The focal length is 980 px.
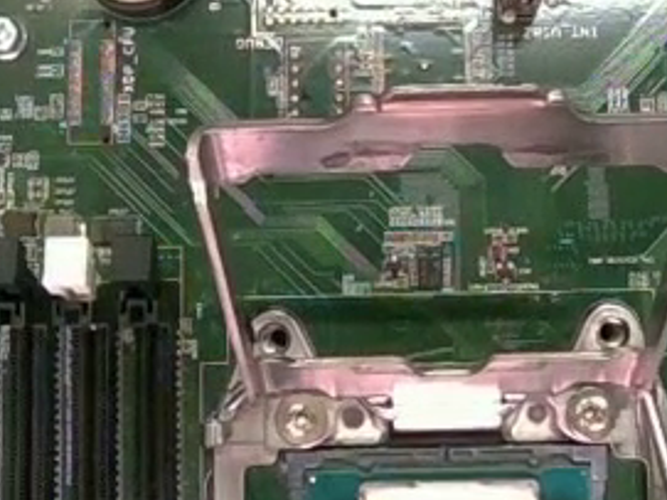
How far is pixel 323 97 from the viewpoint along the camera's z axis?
167 mm

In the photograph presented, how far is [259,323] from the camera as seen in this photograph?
0.164 m

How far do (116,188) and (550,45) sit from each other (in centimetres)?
7.8

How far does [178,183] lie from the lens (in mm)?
168

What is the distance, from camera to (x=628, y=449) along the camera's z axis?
0.158 m

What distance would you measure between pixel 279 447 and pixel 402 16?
75mm

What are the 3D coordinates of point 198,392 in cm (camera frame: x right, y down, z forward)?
(-2.2, 2.3, 16.4)

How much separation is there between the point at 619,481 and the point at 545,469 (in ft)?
0.044

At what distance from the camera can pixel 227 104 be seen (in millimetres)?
168

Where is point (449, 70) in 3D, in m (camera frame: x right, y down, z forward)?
(0.020, -0.031, 0.166)

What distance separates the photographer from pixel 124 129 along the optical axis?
0.169 metres

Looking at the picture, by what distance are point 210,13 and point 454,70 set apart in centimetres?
4.3

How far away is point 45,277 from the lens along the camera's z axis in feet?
0.493

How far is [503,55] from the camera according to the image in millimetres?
165

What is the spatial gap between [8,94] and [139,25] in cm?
2.5

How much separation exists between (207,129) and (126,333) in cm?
3.6

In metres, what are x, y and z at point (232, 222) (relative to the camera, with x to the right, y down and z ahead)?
(-0.017, -0.005, 0.168)

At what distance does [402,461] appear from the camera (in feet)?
0.518
